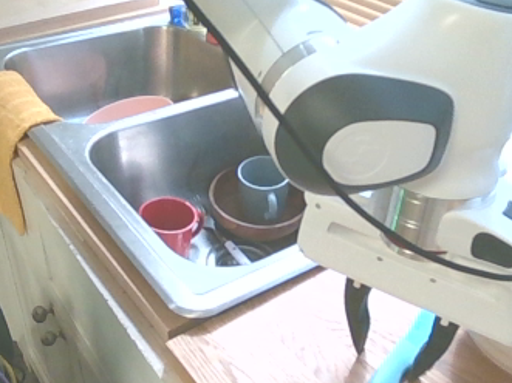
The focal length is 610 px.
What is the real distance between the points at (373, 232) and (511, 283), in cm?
10.7
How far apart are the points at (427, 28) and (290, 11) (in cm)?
10.8
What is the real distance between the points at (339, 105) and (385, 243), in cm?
18.1
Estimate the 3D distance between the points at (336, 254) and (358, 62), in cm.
21.2
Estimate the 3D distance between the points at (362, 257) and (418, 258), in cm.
4.7
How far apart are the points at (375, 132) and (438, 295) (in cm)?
19.0
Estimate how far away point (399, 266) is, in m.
0.489
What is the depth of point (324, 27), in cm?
40.0
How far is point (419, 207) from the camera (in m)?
0.421
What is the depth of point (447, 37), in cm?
35.1
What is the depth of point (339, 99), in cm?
34.6
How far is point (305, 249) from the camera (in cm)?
54.3
